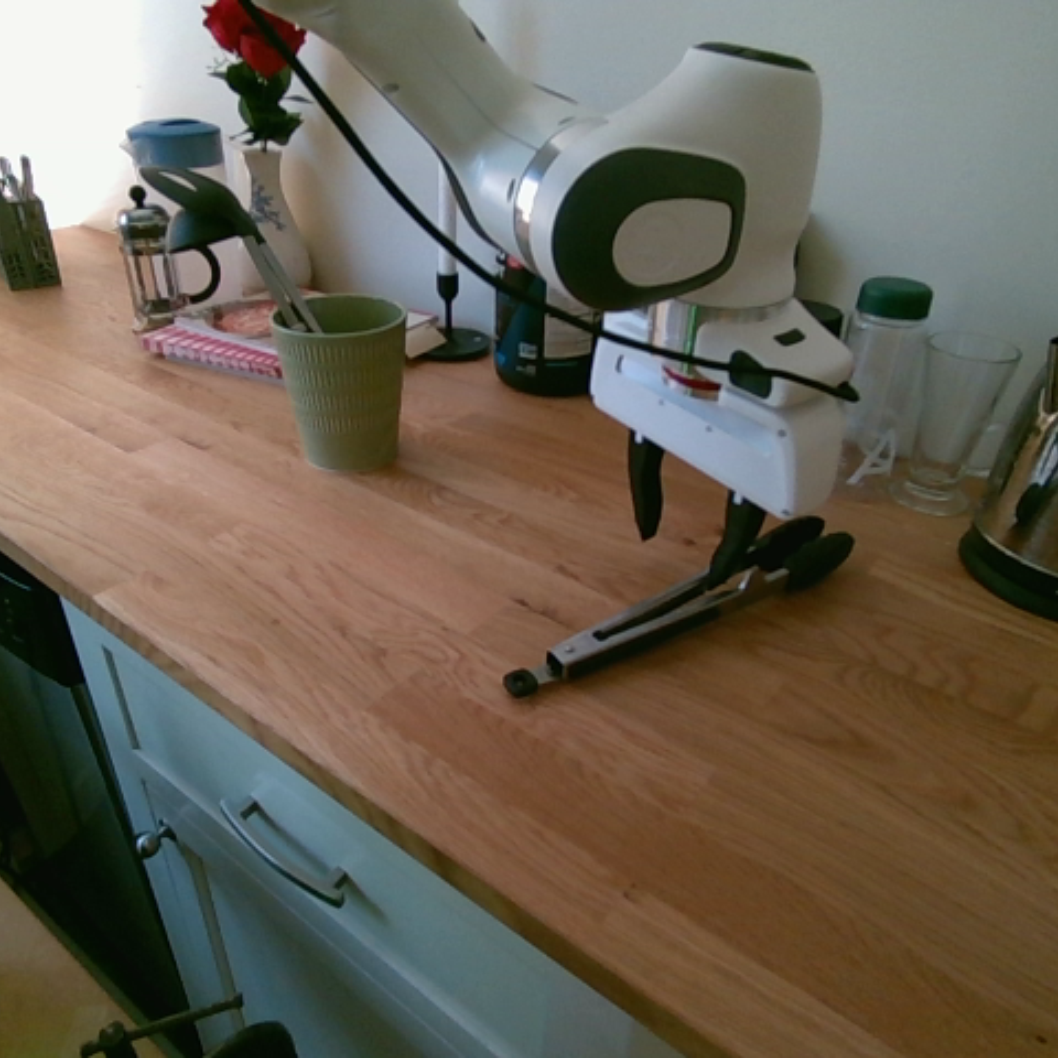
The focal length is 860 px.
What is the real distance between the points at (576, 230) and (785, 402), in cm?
15.7
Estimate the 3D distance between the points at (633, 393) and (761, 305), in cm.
13.2
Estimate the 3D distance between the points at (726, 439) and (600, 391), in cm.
12.6
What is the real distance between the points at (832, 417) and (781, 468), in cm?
4.1
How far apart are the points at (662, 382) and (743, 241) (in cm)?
13.0
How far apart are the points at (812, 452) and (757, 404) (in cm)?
4.3
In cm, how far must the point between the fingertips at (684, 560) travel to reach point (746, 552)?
6.6
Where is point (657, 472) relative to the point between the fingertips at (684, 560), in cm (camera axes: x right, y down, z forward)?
-2.1, -6.8, -0.5
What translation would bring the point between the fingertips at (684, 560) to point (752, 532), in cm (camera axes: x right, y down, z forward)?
3.1, -2.2, -7.3
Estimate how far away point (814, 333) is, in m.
0.517
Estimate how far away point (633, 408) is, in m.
0.626
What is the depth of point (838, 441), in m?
0.521
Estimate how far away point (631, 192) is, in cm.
42.4
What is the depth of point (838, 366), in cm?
50.3
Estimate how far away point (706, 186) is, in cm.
43.6
